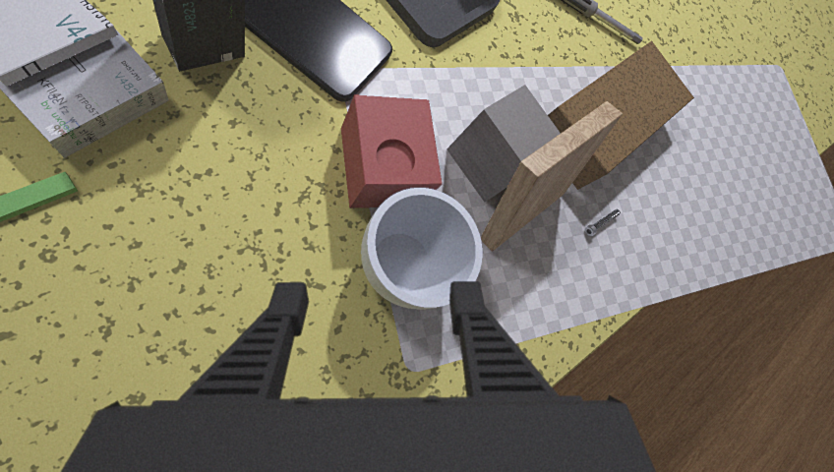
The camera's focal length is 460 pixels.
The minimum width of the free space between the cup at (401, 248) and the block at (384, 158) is 0.005 m.
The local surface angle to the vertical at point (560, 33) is 90 degrees.
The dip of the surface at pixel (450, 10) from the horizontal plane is 0 degrees.
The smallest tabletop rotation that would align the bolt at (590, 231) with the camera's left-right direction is 33 degrees.
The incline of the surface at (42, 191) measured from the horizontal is 0 degrees.
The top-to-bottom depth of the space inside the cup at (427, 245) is 0.050 m.
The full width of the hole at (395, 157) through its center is 0.026 m.
